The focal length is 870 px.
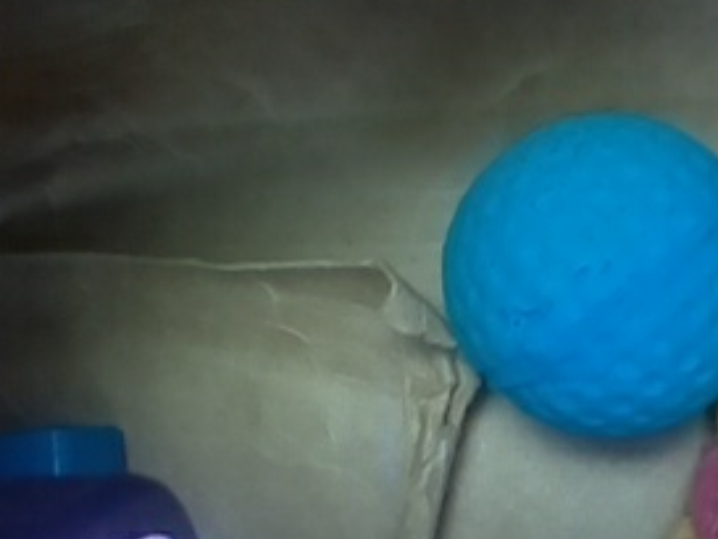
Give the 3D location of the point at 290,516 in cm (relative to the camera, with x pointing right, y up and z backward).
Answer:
(-1.0, -3.5, -12.6)

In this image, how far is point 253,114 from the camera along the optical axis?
13.5 cm

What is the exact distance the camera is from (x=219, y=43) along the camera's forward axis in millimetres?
124

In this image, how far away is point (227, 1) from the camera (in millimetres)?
117

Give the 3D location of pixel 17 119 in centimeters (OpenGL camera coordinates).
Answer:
(-4.8, 2.1, -12.7)

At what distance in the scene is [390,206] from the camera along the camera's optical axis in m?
0.13

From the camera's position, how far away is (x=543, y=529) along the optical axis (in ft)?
0.39

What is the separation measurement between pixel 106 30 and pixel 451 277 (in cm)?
5.5

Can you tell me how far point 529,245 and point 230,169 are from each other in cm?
6.0

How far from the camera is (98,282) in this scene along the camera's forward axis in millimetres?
139

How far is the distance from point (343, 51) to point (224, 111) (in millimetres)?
21

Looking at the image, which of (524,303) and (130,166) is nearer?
(524,303)

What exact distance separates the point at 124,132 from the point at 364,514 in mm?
67

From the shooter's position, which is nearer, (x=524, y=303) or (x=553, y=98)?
(x=524, y=303)

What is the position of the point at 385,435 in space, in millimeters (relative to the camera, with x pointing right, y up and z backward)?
(4, -24, -125)

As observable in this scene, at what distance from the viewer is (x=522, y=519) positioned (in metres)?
0.12

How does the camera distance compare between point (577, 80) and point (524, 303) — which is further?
point (577, 80)

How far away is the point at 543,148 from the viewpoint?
10.1cm

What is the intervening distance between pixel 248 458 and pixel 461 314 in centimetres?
4.3

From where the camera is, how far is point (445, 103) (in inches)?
5.16

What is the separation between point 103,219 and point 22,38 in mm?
37
